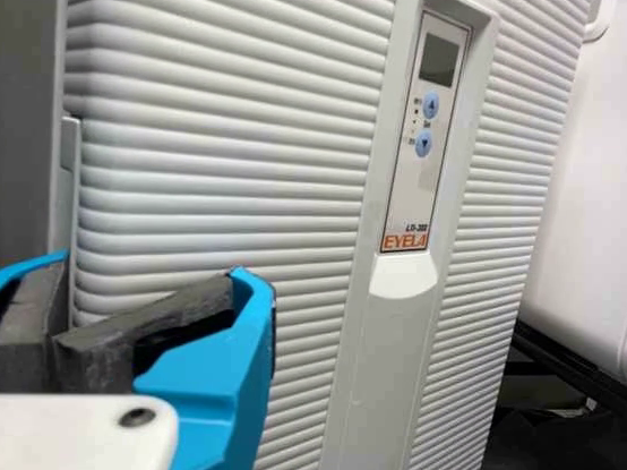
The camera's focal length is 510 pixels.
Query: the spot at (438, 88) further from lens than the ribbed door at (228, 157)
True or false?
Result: true
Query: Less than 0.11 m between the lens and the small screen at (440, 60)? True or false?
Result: false
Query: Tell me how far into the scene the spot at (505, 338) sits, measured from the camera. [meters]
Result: 0.351 m or so.
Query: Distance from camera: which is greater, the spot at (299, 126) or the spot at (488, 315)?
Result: The more distant is the spot at (488, 315).
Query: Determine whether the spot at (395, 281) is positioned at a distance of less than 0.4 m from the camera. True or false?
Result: true
